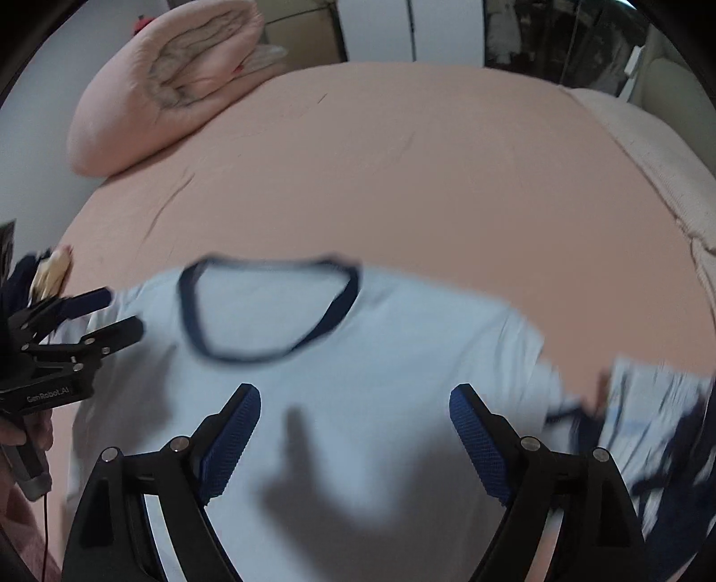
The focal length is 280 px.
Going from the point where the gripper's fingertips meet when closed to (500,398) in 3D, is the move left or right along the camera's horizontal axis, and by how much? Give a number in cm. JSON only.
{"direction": "right", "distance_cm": 7.6}

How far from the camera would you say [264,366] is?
161 millimetres

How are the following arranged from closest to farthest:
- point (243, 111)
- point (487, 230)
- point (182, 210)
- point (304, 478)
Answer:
1. point (304, 478)
2. point (487, 230)
3. point (182, 210)
4. point (243, 111)

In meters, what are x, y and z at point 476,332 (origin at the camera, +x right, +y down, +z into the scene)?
(0.070, 0.014, 0.151)

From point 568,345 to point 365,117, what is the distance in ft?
1.206

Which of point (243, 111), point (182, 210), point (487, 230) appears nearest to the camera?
point (487, 230)

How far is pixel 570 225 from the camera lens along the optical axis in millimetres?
181

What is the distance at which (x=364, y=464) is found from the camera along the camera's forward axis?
12.5 cm

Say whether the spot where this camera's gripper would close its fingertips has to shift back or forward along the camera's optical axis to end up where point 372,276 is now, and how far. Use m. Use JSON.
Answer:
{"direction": "forward", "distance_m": 0.052}

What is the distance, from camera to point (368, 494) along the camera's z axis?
11.6 centimetres

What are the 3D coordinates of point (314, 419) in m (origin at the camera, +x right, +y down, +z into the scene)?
(-0.023, 0.060, 0.141)

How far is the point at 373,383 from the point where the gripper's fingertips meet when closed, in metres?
0.020

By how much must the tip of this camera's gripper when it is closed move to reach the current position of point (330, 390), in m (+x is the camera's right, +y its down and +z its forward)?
(-0.015, 0.009, 0.019)

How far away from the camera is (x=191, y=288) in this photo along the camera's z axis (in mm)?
206

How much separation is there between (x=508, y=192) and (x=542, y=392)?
177mm

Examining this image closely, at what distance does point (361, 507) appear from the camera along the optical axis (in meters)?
0.113

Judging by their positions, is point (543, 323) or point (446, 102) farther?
point (446, 102)

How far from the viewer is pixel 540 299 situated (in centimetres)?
15.4

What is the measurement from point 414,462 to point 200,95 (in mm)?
911

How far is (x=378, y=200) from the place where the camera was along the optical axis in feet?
0.724

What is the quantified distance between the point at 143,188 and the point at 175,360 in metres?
0.418

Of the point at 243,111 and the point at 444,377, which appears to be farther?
the point at 243,111

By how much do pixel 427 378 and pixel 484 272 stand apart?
82 mm

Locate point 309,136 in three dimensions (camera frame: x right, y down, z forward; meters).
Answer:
(-0.063, -0.229, 0.316)

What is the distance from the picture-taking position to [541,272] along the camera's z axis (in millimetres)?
164
